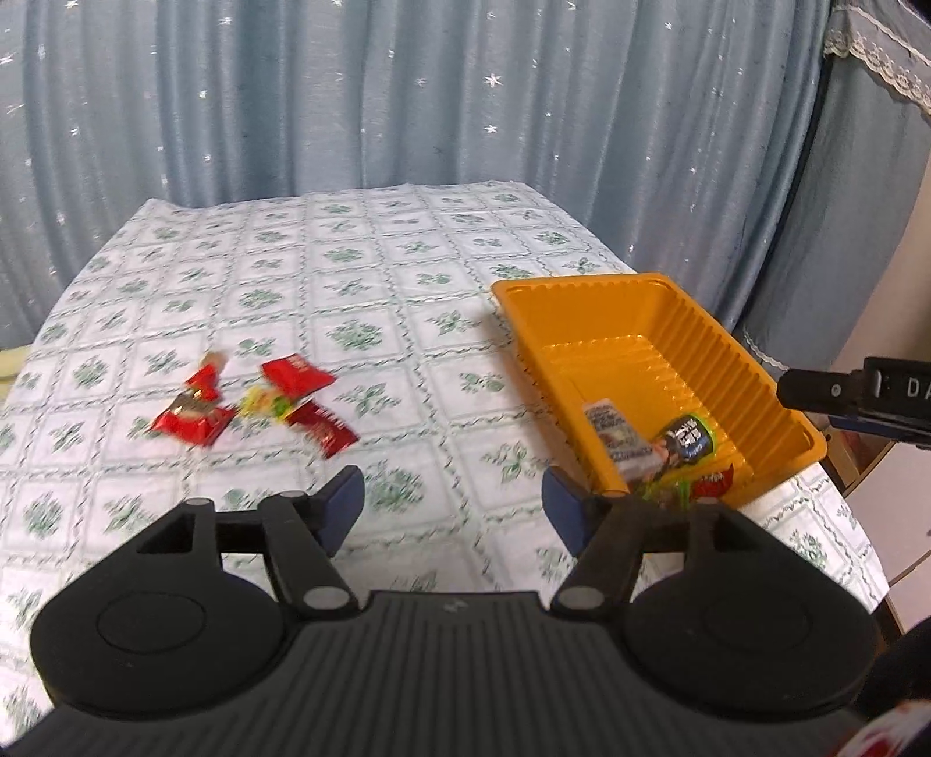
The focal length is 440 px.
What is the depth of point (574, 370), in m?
0.41
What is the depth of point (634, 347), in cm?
44.7
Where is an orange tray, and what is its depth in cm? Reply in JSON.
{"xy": [628, 340], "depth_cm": 45.6}
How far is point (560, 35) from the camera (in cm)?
70.0
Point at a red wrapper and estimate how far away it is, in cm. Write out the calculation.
Pixel: (292, 374)
Endpoints: (289, 355), (307, 394)
Size in the image = √((307 − 289)² + (394 − 355)²) = 43 px
Actual size ≈ 3.6 cm
Distance = focal length × actual size ÷ size in the image = 440 × 3.6 ÷ 43 = 36.8 cm
